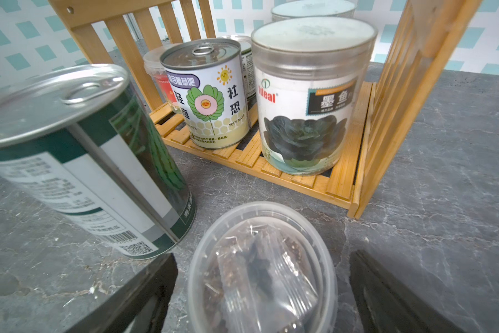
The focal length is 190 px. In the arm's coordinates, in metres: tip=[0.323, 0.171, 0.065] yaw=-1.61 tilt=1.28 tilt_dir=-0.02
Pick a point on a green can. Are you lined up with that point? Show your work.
Green can: at (84, 153)
Where the gripper would land if lowered straight down: (263, 267)
Error right in the image ~ -0.081 m
Error up in the image ~ 0.031 m
Image right, in the arm's axes = (cos(yaw), sin(yaw)) = (cos(-1.61), sin(-1.61)) = (-0.039, -0.999)
Image up, in the arm's axes = (-sin(yaw), cos(yaw)) = (0.999, -0.039)
Move = error right * image right + error up * image up = -0.081 * (-0.039, -0.999) + 0.031 * (0.999, -0.039) = (0.034, 0.080) m
Target = tip + move = (0.323, 0.171) + (0.034, 0.080) = (0.357, 0.251) m
Distance to move = sqrt(0.034**2 + 0.080**2) = 0.087 m
Lined up (within 0.02 m)? 0.087 >= 0.02, so no
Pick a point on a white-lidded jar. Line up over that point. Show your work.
White-lidded jar: at (311, 53)
Where the gripper would land if lowered straight down: (263, 267)
Error right in the image ~ 0.033 m
Error up in the image ~ 0.084 m
Image right, in the arm's axes = (cos(yaw), sin(yaw)) = (cos(-1.61), sin(-1.61)) = (-0.039, -0.999)
Image up, in the arm's axes = (-sin(yaw), cos(yaw)) = (0.999, -0.039)
Move = error right * image right + error up * image up = 0.033 * (-0.039, -0.999) + 0.084 * (0.999, -0.039) = (0.083, -0.036) m
Target = tip + move = (0.323, 0.171) + (0.083, -0.036) = (0.406, 0.135) m
Distance to move = sqrt(0.083**2 + (-0.036)**2) = 0.090 m
Lined up before moving (within 0.02 m)? 0.090 >= 0.02, so no
